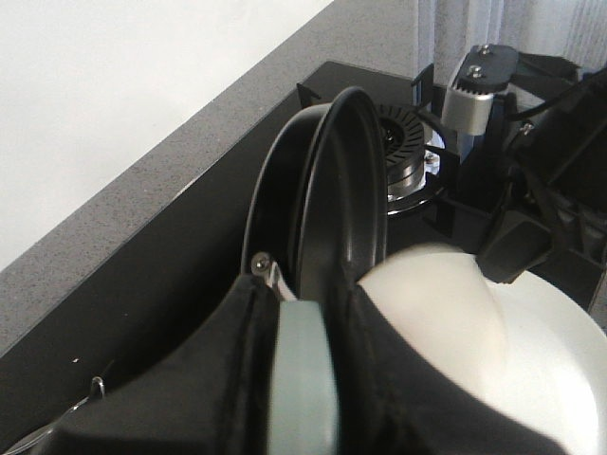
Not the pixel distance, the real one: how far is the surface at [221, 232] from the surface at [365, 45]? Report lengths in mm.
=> Somewhere around 395 millimeters.
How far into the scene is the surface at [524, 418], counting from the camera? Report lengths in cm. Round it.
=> 29 centimeters or so.
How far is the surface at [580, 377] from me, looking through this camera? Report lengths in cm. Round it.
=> That's 29 centimeters.
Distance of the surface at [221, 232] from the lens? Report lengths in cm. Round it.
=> 50 centimeters.
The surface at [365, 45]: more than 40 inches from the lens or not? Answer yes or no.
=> no
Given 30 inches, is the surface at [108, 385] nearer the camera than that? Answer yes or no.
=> yes
